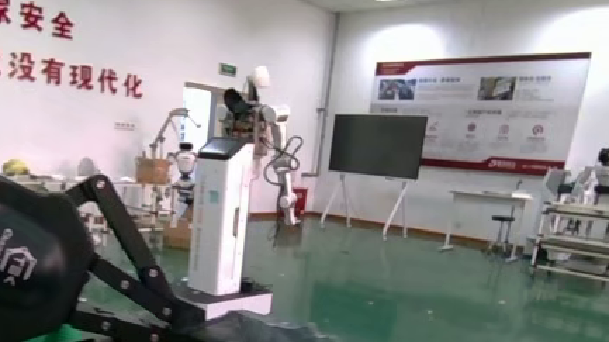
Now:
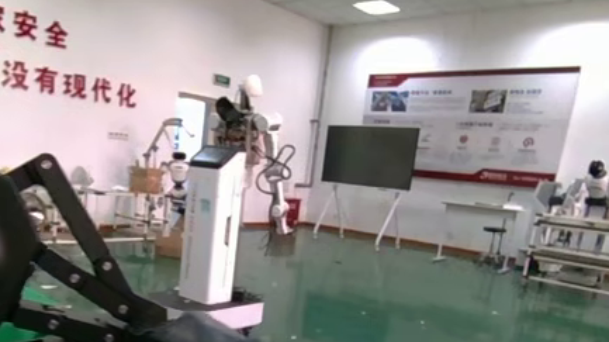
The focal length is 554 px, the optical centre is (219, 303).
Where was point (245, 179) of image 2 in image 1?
[253, 170]
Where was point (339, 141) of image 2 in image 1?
[346, 130]
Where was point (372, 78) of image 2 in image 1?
[379, 65]
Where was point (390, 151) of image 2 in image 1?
[397, 140]
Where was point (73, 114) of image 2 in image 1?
[80, 105]
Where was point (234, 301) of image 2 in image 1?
[242, 292]
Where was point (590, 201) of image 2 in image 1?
[599, 189]
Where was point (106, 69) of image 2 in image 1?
[112, 60]
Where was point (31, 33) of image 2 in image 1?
[37, 24]
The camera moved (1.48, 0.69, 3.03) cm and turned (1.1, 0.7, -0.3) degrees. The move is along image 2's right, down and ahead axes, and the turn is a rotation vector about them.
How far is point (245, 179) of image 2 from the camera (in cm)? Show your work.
Match in image 1: (253, 170)
Lens distortion: small
Without the rotation = (253, 170) rotated by (-1.1, -0.7, 0.3) degrees = (247, 181)
Shift in x = 247 - 245 = 2 px, too small to triangulate
Depth by eye ≈ 347.3 cm
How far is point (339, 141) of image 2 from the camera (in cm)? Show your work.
Match in image 1: (346, 130)
Lens distortion: small
Without the rotation = (346, 130) rotated by (-1.1, -0.7, 0.3) degrees = (339, 143)
Shift in y = 143 - 141 = 2 px, too small to triangulate
Depth by eye ≈ 680.5 cm
